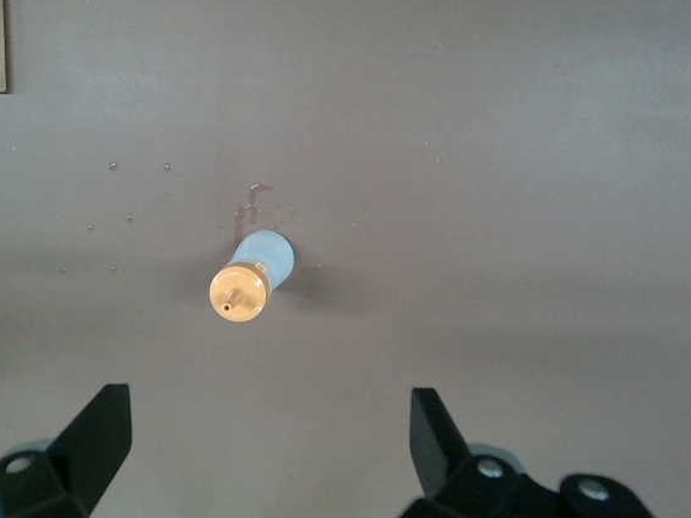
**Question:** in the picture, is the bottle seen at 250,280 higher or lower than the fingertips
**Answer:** The bottle seen at 250,280 is higher in the picture.

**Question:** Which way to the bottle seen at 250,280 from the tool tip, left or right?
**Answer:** Easy: left.

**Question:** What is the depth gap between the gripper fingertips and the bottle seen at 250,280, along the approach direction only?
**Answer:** Around 271 millimeters forward.

